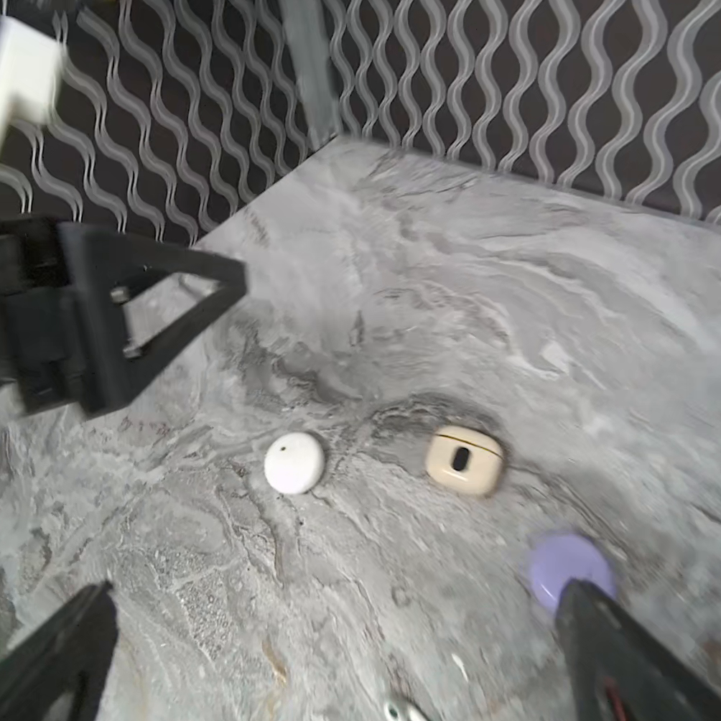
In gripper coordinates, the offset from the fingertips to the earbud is 4 centimeters right, 22 centimeters down and 9 centimeters forward.
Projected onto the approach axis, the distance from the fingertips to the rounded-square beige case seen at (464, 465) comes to 21 centimeters.
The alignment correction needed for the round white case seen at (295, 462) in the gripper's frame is 3 centimeters left and 17 centimeters down.
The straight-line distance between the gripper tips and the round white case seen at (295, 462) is 29 centimeters.
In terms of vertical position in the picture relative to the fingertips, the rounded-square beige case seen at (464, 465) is further up.
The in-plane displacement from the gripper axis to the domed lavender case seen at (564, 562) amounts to 15 centimeters right and 17 centimeters down.
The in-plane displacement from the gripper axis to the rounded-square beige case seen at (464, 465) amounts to 10 centimeters right and 15 centimeters down.
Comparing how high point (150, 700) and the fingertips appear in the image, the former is lower.
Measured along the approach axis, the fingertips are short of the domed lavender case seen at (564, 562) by 15 centimeters.
